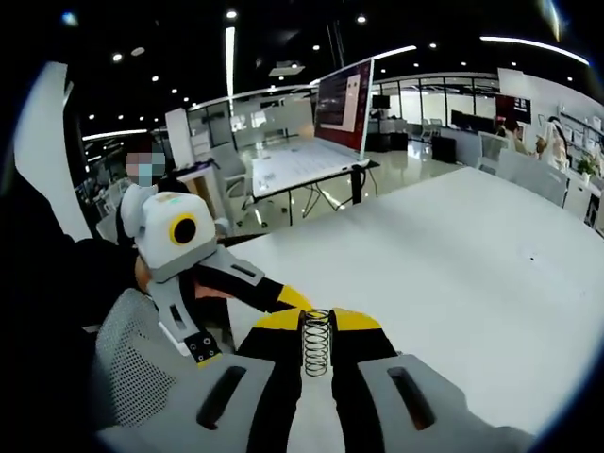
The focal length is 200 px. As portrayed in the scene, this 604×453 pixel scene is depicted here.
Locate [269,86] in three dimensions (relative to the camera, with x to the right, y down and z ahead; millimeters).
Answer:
(-1141, -3857, 4616)

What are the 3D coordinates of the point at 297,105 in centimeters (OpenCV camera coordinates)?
(-33.4, -323.5, 481.8)

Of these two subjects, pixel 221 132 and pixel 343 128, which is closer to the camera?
pixel 343 128

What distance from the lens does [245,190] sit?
2002mm

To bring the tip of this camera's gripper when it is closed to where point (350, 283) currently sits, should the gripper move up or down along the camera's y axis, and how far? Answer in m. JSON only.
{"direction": "down", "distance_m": 0.042}

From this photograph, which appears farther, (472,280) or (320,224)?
(320,224)

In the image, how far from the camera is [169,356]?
0.21 meters

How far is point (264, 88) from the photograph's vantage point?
4618mm

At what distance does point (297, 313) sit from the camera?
0.10 metres

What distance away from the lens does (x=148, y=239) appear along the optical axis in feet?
0.38

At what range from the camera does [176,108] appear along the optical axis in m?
4.09

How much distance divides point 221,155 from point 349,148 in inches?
74.75

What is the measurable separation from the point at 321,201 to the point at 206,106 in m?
4.66

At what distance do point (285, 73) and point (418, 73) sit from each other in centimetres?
355.2

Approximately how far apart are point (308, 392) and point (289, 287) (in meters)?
0.14

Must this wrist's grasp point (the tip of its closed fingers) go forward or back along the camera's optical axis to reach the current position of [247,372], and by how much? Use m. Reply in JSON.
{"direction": "back", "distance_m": 0.077}

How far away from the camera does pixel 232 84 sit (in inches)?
161.81

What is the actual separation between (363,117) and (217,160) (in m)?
1.91

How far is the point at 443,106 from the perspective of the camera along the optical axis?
360.1 cm

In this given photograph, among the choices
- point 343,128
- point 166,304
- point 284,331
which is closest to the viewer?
point 284,331

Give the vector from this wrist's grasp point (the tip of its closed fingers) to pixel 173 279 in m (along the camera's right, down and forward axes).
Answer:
(-0.123, -0.012, 0.014)

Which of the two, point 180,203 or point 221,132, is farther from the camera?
point 221,132

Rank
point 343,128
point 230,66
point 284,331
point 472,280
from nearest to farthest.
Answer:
1. point 284,331
2. point 472,280
3. point 343,128
4. point 230,66

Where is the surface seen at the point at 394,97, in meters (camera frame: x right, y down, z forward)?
(2.414, -3.606, 4.569)

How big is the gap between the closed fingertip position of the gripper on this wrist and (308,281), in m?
0.23

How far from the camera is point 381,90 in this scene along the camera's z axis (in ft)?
15.33

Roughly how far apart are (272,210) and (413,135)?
14.190ft
